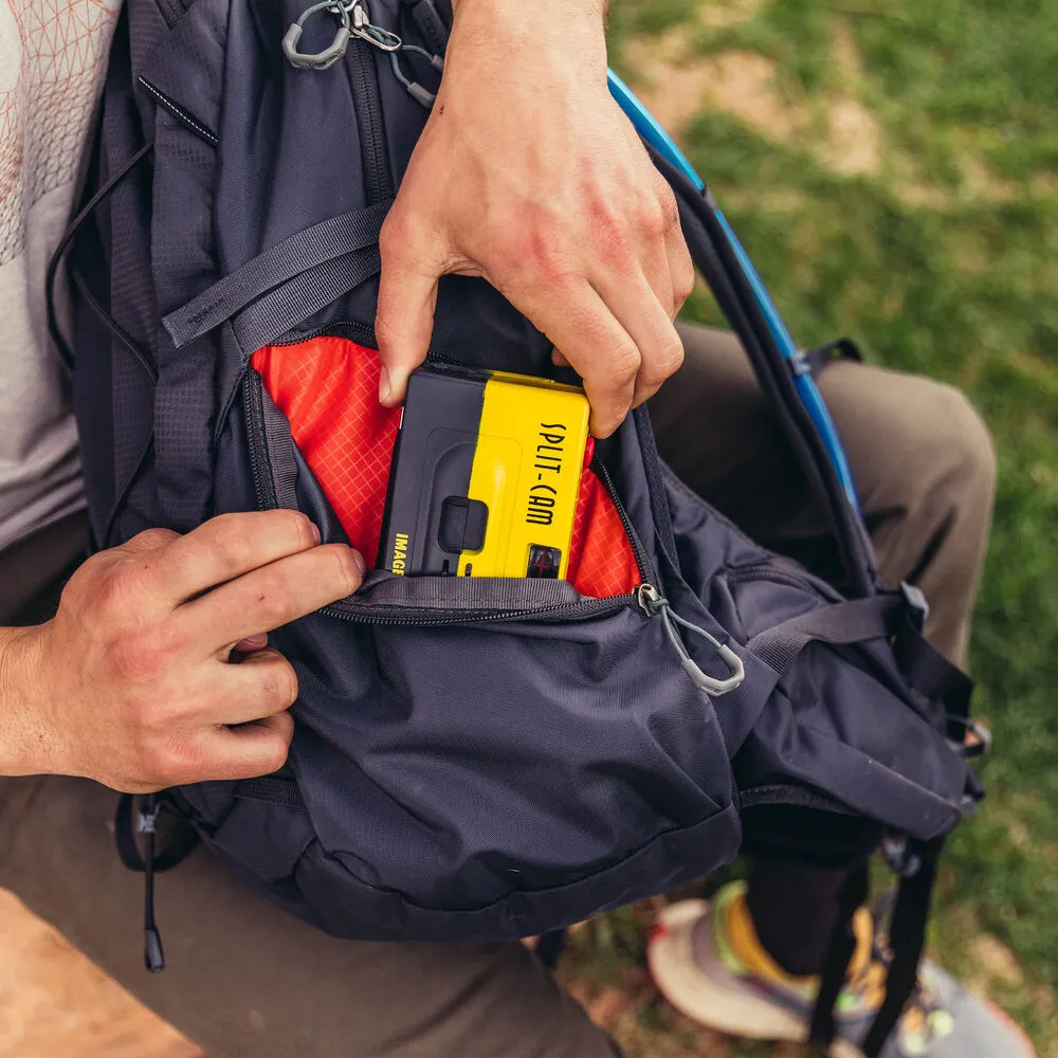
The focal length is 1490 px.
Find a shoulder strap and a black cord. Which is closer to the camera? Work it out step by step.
Shoulder strap: pixel (778, 371), depth ≈ 57.5 cm
Black cord: pixel (66, 247), depth ≈ 50.6 cm
Comparison: 50.6 < 57.5
Closer: black cord
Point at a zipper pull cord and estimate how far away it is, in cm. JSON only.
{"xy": [148, 885], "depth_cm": 51.6}
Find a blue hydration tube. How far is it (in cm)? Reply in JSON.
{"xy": [755, 283], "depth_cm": 56.9}
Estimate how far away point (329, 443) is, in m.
0.50
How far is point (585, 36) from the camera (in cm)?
50.3
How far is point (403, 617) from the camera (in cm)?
48.7
